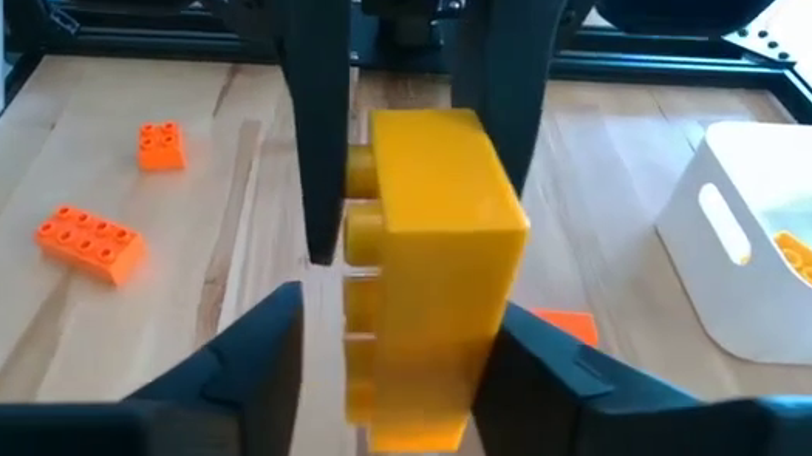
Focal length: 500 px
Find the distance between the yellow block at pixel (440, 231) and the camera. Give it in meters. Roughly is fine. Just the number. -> 0.07
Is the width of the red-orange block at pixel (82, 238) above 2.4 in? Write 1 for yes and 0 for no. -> 0
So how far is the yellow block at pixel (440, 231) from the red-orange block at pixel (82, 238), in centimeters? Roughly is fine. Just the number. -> 31
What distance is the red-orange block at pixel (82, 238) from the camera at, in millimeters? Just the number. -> 326
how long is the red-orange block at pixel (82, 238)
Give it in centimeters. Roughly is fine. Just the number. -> 7
